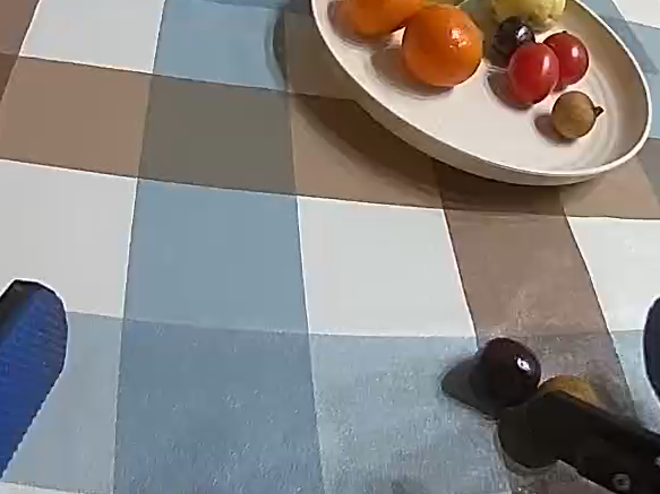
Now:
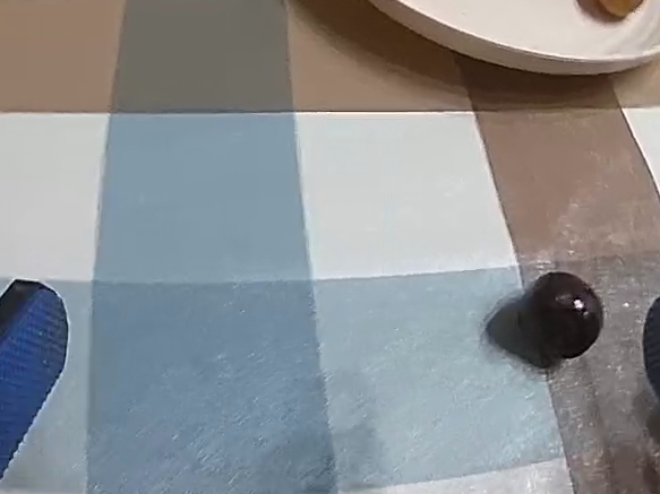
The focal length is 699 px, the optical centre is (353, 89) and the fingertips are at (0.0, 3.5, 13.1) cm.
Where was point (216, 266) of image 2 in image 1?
[228, 315]
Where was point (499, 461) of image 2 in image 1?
[456, 490]
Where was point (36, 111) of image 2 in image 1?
[70, 167]
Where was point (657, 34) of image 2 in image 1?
[601, 155]
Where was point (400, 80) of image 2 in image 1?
[383, 177]
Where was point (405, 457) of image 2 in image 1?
[381, 481]
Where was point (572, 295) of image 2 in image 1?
[519, 357]
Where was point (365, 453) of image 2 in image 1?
[348, 476]
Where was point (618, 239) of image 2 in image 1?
[558, 321]
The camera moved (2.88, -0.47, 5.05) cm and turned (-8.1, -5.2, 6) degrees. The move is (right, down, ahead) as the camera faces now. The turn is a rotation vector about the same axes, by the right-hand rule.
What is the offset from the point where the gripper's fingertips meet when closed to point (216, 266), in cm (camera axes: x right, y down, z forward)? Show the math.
Same point in image 1: (228, 315)
Lens distortion: small
Corrected for the turn = (228, 315) rotated by (8.1, 5.2, -6) degrees = (314, 216)
Disparity in x = 314 - 216 = 98 px
Pixels from centre = 314 - 353 = -39 px
Depth = (focal length * move right - pixels from centre * move ahead) / disparity = (699 * 2.88 - (-39) * 5.05) / 98 = (2013.12 - (-196.95)) / 98 = 2210.07 / 98 = 22.6 cm
Right of the camera ~ -4.6 cm
Down from the camera ~ 5.9 cm
Offset = (right, down, depth) - fingertips = (-4.6, 5.9, 22.6) - (0.0, 3.5, 13.1) = (-4.6, 2.4, 9.5) cm
Would the fingertips close on that exact spot? no
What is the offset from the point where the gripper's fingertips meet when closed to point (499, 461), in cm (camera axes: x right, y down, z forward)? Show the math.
Same point in image 1: (456, 490)
Lens distortion: too large to triangulate
Depth ~ 19.3 cm
Right of the camera ~ 4.6 cm
Down from the camera ~ 11.7 cm
Offset = (right, down, depth) - fingertips = (4.6, 11.7, 19.3) - (0.0, 3.5, 13.1) = (4.6, 8.2, 6.2) cm
Would the fingertips close on that exact spot? no
